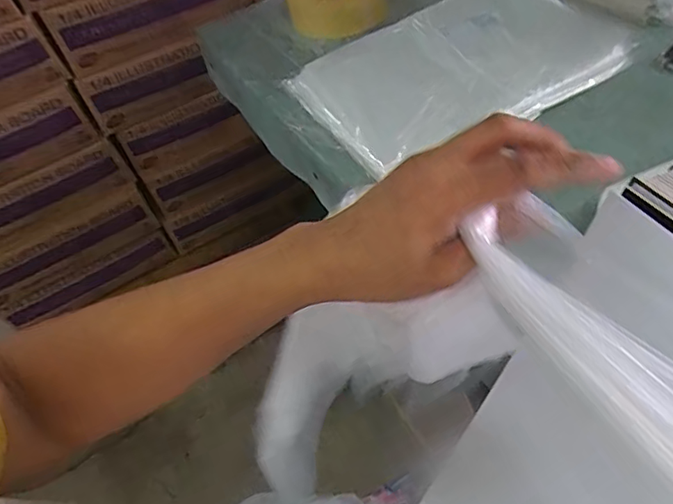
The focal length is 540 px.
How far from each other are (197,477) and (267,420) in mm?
56

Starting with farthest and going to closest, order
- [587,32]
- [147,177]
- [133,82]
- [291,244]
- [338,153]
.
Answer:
1. [147,177]
2. [133,82]
3. [587,32]
4. [338,153]
5. [291,244]

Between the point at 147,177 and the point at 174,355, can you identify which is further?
the point at 147,177

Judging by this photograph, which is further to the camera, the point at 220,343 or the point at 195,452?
the point at 195,452

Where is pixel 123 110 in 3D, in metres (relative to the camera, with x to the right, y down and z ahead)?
(-0.474, -0.321, 1.235)

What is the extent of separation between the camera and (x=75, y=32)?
114.9 centimetres

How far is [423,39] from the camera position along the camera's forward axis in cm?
64.8

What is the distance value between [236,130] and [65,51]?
0.390 m

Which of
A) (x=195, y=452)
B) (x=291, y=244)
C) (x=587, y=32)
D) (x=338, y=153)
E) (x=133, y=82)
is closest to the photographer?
(x=291, y=244)

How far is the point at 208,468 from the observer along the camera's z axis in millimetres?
375

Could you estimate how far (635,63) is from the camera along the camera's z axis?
1.851 feet

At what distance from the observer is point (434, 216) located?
0.761ft

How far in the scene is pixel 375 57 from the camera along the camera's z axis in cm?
65.8

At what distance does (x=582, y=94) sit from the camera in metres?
0.546

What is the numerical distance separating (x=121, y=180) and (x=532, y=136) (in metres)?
1.274

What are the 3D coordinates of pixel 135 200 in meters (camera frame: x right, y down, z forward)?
(-0.483, -0.127, 1.348)

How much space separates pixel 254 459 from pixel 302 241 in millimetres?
188

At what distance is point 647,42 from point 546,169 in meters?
0.504

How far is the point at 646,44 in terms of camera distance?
22.98 inches

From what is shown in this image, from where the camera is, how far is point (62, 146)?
49.52 inches

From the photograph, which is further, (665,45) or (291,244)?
(665,45)

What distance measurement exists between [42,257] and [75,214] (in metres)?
0.146

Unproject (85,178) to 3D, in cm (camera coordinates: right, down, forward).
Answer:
(-58.4, -17.4, 130.7)
